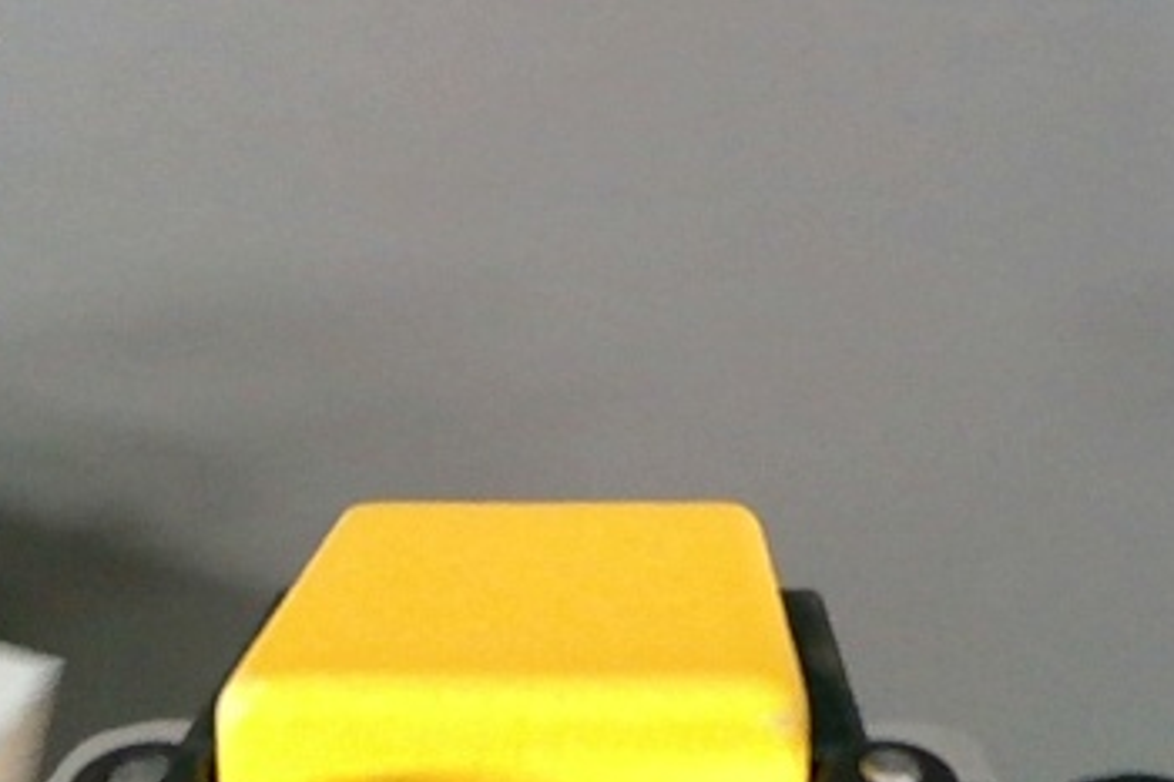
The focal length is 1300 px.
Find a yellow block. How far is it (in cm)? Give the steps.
Pixel: (511, 729)
Opposite edges: (219, 760), (806, 760)
Span in pixels = 806 − 219 = 587 px
Physical span ≈ 4.8 cm
Depth = focal length × physical span / span in pixels = 1300 × 4.8 / 587 = 10.6 cm
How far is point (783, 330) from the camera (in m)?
0.52
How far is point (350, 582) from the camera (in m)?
0.13
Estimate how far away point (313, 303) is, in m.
0.53
